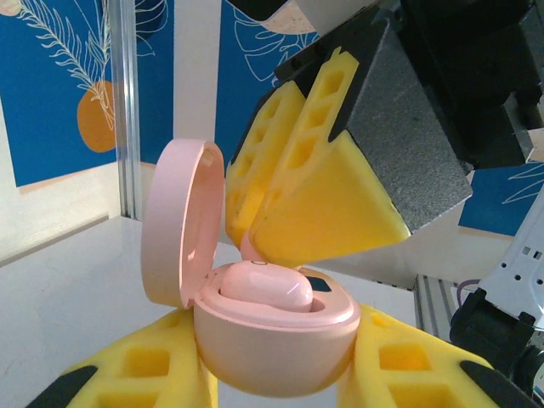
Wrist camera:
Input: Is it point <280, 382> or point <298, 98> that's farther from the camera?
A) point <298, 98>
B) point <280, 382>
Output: A
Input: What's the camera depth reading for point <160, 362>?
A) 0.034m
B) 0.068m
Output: B
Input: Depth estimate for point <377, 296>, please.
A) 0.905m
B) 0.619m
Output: B
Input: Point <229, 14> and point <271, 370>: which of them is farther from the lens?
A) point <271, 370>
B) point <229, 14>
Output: B
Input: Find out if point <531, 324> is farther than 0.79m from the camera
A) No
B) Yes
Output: A
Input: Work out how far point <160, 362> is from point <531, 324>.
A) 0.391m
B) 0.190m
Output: A
